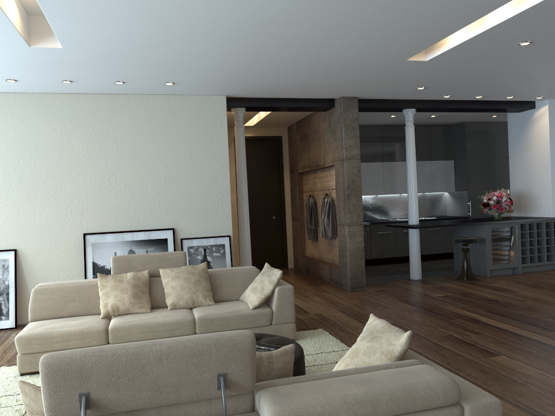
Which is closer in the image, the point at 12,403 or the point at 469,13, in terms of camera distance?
the point at 12,403

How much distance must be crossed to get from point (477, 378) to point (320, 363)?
127 centimetres

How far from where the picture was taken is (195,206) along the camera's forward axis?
6778 mm

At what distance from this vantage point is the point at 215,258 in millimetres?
6781

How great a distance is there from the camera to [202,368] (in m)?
1.84

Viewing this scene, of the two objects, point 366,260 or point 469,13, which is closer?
point 469,13

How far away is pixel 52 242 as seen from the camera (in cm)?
629

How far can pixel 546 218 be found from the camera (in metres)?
8.36

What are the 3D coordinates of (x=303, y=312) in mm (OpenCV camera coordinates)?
(330, 1345, 6166)

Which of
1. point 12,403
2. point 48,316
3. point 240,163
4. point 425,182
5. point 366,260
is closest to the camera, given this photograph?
point 12,403

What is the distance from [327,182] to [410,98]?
194 cm

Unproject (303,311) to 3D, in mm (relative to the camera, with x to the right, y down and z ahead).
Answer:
(341, 1345, 6226)

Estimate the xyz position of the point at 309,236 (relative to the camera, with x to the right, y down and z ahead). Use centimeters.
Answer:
(61, 55, 908)

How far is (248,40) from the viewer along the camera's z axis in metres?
4.58

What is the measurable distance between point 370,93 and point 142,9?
14.0 feet

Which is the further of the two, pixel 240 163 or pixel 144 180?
pixel 240 163

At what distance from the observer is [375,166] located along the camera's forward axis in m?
10.4

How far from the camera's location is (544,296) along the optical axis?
649 cm

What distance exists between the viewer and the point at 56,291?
485 centimetres

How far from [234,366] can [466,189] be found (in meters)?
9.79

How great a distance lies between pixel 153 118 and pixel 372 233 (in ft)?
17.3

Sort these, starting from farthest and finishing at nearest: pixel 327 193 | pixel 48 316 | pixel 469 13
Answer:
1. pixel 327 193
2. pixel 48 316
3. pixel 469 13

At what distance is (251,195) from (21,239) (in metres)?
4.79
